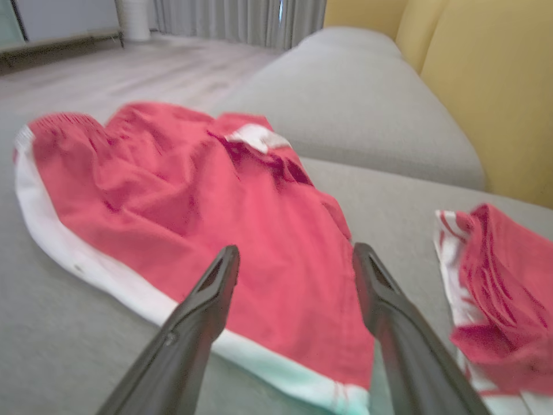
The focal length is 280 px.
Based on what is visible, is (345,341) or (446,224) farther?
(446,224)

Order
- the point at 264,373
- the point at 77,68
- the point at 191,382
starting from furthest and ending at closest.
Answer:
1. the point at 77,68
2. the point at 264,373
3. the point at 191,382

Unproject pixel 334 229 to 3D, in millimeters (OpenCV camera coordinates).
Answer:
(42, 16, 201)

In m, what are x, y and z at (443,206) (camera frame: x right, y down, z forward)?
(0.177, -0.002, 0.292)

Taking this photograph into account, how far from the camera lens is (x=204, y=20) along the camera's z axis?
3377mm

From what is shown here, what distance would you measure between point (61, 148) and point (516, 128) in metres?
0.647

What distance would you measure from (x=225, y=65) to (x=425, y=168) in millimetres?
2291

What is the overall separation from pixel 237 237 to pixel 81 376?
0.114 m

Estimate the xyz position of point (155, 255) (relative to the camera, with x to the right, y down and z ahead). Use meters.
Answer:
(-0.075, 0.030, 0.178)

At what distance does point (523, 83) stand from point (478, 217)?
485 millimetres

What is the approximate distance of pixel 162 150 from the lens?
0.281 meters

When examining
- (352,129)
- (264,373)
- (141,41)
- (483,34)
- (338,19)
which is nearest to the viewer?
(264,373)

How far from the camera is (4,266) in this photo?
0.594ft

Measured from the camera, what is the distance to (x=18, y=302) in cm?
16.2

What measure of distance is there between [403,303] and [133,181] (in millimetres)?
211

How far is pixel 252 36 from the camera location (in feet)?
10.975

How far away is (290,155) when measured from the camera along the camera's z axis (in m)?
0.255

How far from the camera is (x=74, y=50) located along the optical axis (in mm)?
2450

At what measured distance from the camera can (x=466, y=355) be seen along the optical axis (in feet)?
0.441

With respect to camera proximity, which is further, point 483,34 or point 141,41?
point 141,41

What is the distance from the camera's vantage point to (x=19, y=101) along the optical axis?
58.01 inches

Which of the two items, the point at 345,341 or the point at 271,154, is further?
the point at 271,154

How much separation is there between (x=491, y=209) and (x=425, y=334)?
159 millimetres
